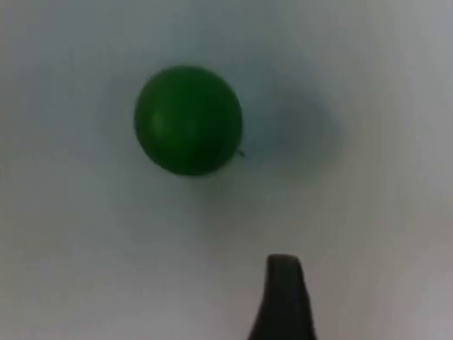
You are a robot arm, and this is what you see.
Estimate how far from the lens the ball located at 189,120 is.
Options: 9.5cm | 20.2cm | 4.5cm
20.2cm
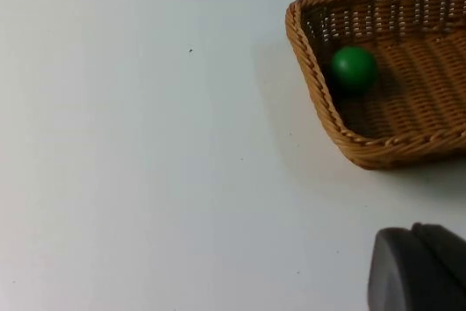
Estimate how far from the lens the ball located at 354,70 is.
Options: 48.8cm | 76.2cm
48.8cm
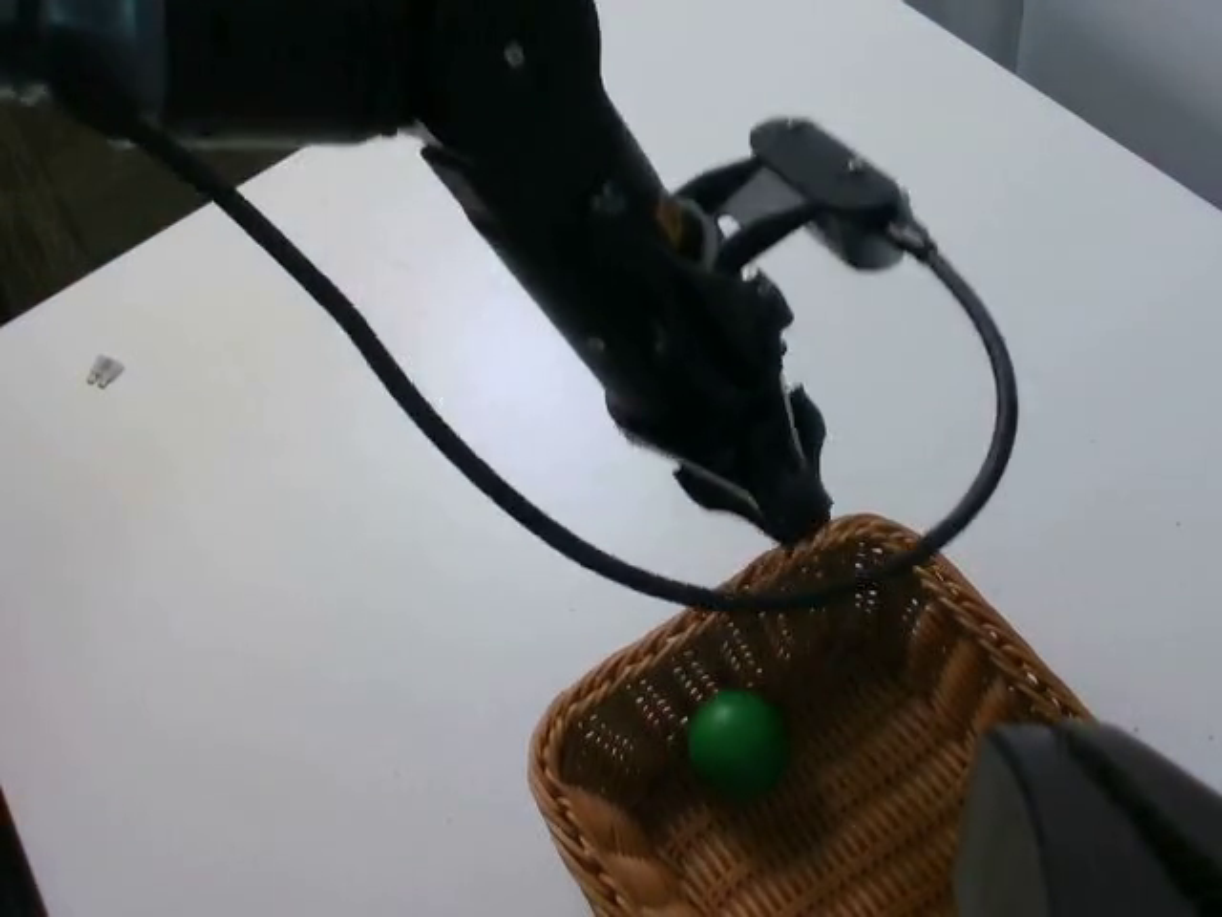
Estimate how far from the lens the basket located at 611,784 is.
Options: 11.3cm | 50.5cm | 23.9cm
50.5cm
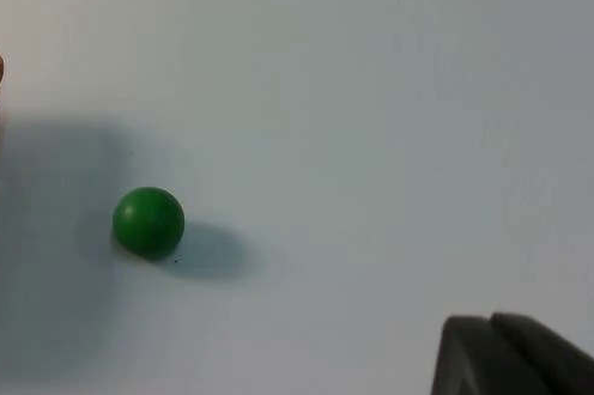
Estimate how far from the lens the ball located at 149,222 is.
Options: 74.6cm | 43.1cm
43.1cm
